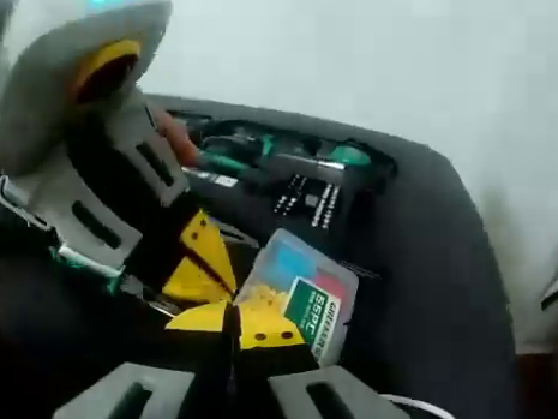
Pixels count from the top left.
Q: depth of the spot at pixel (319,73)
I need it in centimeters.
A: Around 55.2 centimeters.
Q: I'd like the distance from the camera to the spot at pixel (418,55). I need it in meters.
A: Approximately 0.441 meters.
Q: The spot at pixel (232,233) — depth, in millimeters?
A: Approximately 205 millimeters.
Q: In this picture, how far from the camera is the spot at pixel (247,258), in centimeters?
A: 18.7 centimeters, roughly.
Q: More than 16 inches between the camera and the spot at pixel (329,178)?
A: no
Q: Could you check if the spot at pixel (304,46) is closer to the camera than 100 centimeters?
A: yes
